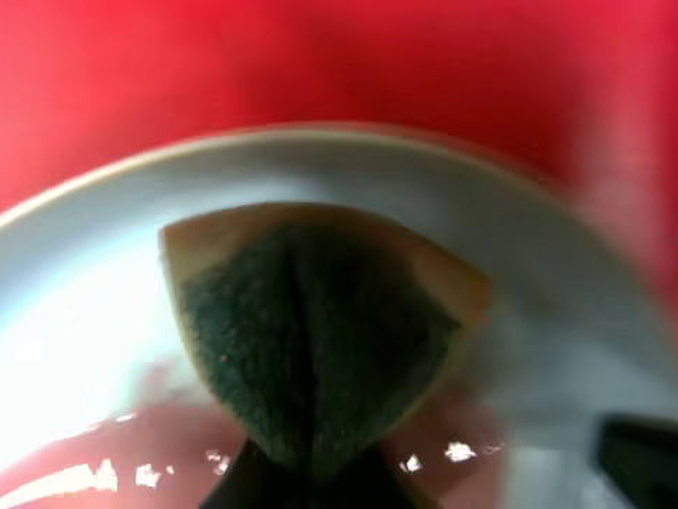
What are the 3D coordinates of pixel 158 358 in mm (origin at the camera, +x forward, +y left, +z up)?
(90, 36, -21)

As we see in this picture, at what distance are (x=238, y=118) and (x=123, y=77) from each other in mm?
21

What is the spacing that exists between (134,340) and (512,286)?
0.276ft

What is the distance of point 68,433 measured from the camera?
3.48 inches

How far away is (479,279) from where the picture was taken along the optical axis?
4.25 inches

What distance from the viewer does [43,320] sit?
8.2 centimetres

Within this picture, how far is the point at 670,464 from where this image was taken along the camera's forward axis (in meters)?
0.102

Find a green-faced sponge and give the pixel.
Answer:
(319, 332)

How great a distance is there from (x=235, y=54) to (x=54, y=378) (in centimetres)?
7.1

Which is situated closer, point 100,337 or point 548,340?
point 100,337

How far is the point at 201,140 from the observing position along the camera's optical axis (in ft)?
0.280

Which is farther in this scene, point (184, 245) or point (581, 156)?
point (581, 156)

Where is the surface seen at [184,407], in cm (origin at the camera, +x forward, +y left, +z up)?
(9.5, 3.3, -3.2)

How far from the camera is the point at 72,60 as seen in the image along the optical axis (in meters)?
0.077

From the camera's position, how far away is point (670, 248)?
0.403 ft

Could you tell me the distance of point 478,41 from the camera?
0.097 metres

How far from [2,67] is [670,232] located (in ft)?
0.500
